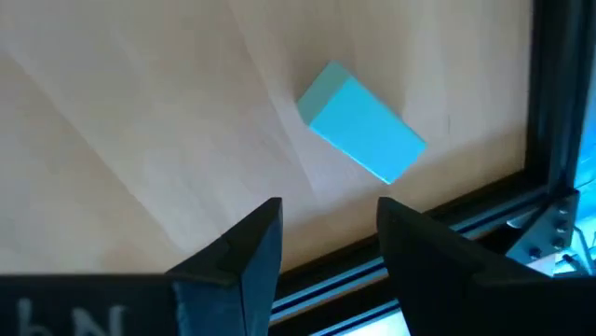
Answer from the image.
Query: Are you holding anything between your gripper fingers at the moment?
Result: No, they're empty.
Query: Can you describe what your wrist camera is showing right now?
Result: I see a light wooden surface with a single turquoise block resting on it. My two dark gripper fingers reach in from the bottom of the view. A black frame runs along the right and lower edges of the surface.
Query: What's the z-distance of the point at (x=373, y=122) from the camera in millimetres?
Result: 145
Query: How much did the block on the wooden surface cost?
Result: I can't tell its price from this photo.
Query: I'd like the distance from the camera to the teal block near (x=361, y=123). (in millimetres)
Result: 143
